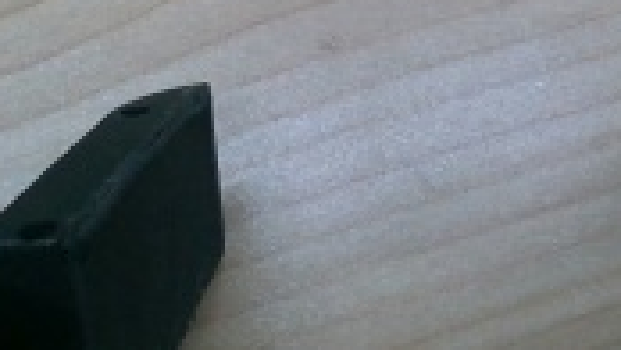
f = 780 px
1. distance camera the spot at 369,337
Approximately 102 millimetres.
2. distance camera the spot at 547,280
Approximately 104 millimetres.
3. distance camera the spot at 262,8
Approximately 121 millimetres.
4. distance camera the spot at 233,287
Approximately 106 millimetres.
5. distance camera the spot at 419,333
Approximately 102 millimetres.
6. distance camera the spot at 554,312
Approximately 102 millimetres.
